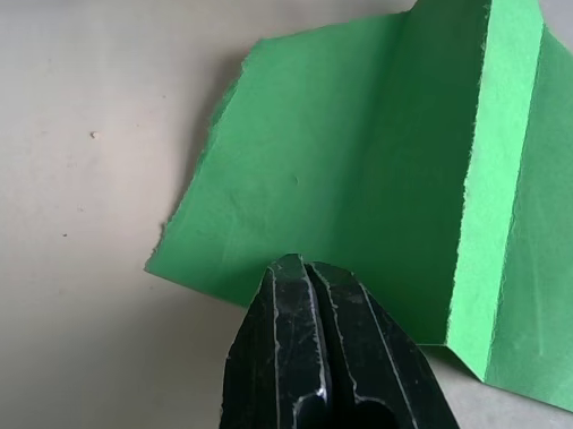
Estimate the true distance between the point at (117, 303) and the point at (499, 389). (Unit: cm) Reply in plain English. About 8.9 centimetres.
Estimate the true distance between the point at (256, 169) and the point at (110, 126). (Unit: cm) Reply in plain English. About 4.0 centimetres.
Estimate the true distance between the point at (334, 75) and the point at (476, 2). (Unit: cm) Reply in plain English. About 3.8 centimetres.
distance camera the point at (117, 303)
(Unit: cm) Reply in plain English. Roughly 9.8 centimetres from the viewpoint.
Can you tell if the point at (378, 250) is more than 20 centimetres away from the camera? No
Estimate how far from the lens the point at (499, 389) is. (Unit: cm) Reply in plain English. The depth is 10.1 centimetres.
